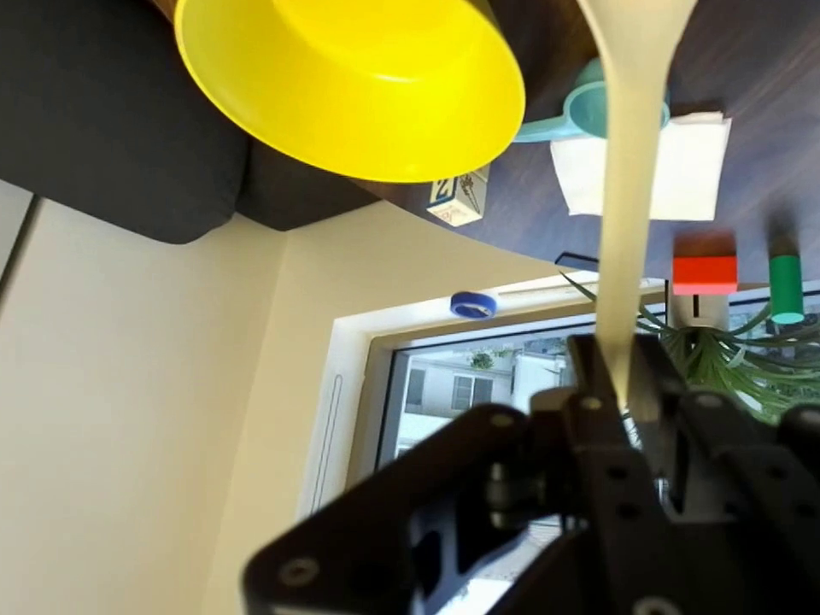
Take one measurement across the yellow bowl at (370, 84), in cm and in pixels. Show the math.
Actual span ~ 17.4 cm
Edge pixels: (203, 90), (523, 90)
Span in pixels = 523 - 203 = 320 px
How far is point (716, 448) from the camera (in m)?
0.11
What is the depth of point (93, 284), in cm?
148.6
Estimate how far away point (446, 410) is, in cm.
166.6
